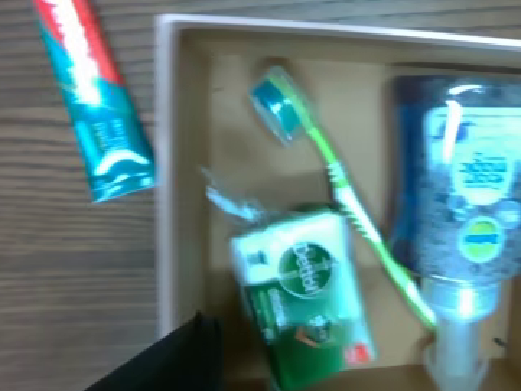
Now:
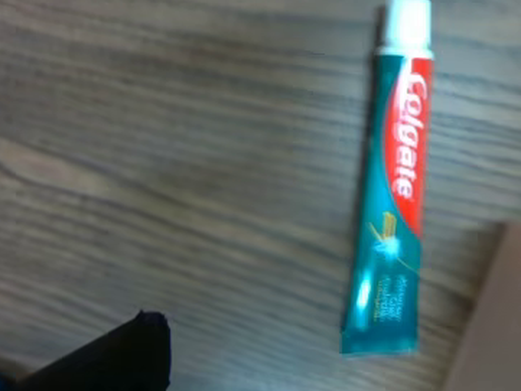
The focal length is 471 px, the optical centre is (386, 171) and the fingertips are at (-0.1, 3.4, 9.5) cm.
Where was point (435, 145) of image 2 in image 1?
[110, 6]
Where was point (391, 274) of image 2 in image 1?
[105, 121]
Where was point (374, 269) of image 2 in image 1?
[84, 120]
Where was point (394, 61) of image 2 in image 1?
out of view
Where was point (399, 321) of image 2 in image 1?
[134, 160]
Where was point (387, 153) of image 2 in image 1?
[44, 16]
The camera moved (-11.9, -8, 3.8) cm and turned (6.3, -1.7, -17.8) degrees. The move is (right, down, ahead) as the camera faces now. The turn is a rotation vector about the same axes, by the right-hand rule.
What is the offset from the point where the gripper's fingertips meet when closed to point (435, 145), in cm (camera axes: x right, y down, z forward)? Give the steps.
In image 1: (110, 6)
Lens distortion: small
Without the rotation = (110, 6) rotated by (-6.3, 1.7, 17.8) degrees = (191, -6)
Shift in x = 191 − 435 = -244 px
Pixels from centre = 191 − 386 = -195 px
Depth = (focal length × move right − pixels from centre × move ahead) ÷ shift = (471 × (-11.9) − (-195) × 3.8) ÷ (-244) = (-5604.9 − (-741)) ÷ (-244) = -4863.9 ÷ (-244) = 19.9 cm
Right of the camera = (x − centre x) × depth ÷ focal length = (435 − 386) × 19.9 ÷ 471 = 2.1 cm
Down from the camera = (y − centre y) × depth ÷ focal length = (145 − 171) × 19.9 ÷ 471 = -1.1 cm
Offset = (right, down, depth) − fingertips = (2.1, -1.1, 19.9) − (-0.1, 3.4, 9.5) = (2.2, -4.5, 10.4) cm
Is that point where the fingertips would close? no
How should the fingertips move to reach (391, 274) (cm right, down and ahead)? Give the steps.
In image 1: (105, 121)
Lens distortion: small
Without the rotation = (105, 121) rotated by (-6.3, 1.7, 17.8) degrees = (147, 94)
Shift in x = 147 − 391 = -244 px
Pixels from centre = 147 − 386 = -239 px
Depth = (focal length × move right − pixels from centre × move ahead) ÷ shift = (471 × (-11.9) − (-239) × 3.8) ÷ (-244) = (-5604.9 − (-908.2)) ÷ (-244) = -4696.7 ÷ (-244) = 19.2 cm
Right of the camera = (x − centre x) × depth ÷ focal length = (391 − 386) × 19.2 ÷ 471 = 0.2 cm
Down from the camera = (y − centre y) × depth ÷ focal length = (274 − 171) × 19.2 ÷ 471 = 4.2 cm
Offset = (right, down, depth) − fingertips = (0.2, 4.2, 19.2) − (-0.1, 3.4, 9.5) = (0.3, 0.8, 9.7) cm
Is that point where the fingertips would close? no
